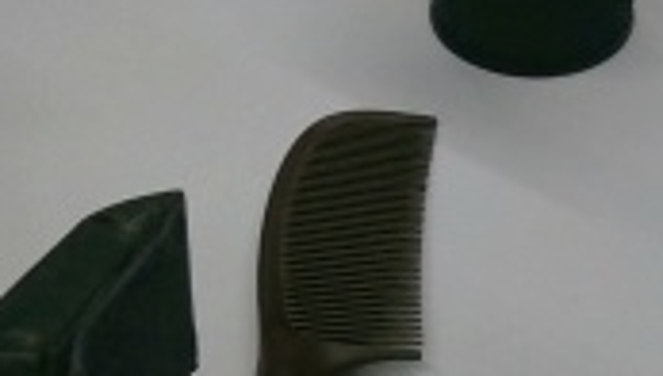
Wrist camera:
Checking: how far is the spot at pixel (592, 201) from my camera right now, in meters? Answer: Depth: 0.269 meters.
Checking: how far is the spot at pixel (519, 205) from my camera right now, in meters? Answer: Depth: 0.271 meters.
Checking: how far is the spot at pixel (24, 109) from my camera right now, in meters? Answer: Depth: 0.331 meters.
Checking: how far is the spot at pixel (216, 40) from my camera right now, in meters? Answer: Depth: 0.350 meters.
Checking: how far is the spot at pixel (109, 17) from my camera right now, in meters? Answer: Depth: 0.368 meters.
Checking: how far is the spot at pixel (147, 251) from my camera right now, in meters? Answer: Depth: 0.086 meters.
